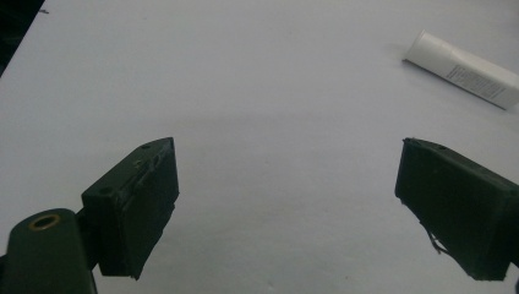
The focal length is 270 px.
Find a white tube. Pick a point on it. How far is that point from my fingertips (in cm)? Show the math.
Where the fingertips would meet: pixel (282, 151), depth ~ 11.2 cm
White tube: pixel (465, 70), depth ~ 20.6 cm
Forward = object depth - fingertip depth = 20.6 - 11.2 = 9.4 cm
Right of the fingertips ~ 15.2 cm
Down from the fingertips ~ -6.2 cm
Distance = sqrt(forward**2 + right**2 + down**2) = sqrt(9.4**2 + 15.2**2 + (-6.2)**2) = 18.9 cm
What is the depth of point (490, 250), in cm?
6.3
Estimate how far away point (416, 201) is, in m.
0.087
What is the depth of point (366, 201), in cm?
14.6
